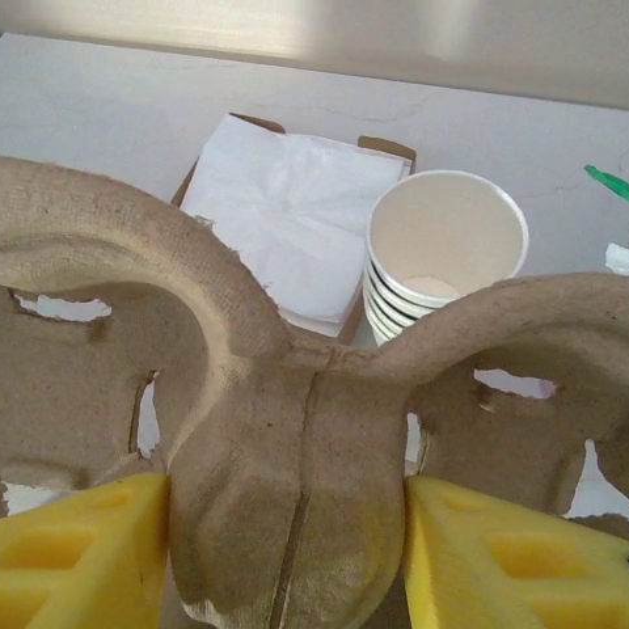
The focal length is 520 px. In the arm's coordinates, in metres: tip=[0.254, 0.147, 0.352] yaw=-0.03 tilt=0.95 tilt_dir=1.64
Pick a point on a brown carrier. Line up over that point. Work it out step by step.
Brown carrier: pixel (60, 250)
Going straight down, the gripper lands at: (286, 498)
Offset right in the image ≈ -0.027 m
Offset up in the image ≈ 0.029 m
Image right, in the arm's axes = (cos(yaw), sin(yaw)) = (cos(-0.03), sin(-0.03)) = (1.000, -0.030)
Image up, in the arm's axes = (-sin(yaw), cos(yaw)) = (0.030, 1.000)
Move = offset right · image right + offset up · image up = -0.027 · (1.000, -0.030) + 0.029 · (0.030, 1.000) = (-0.026, 0.030) m
Target = tip + move = (0.254, 0.147) + (-0.026, 0.030) = (0.228, 0.177) m
Distance to move = √((-0.026)² + 0.030²) = 0.040 m
Lined up already (within 0.02 m)? 0.040 ≥ 0.02, so no
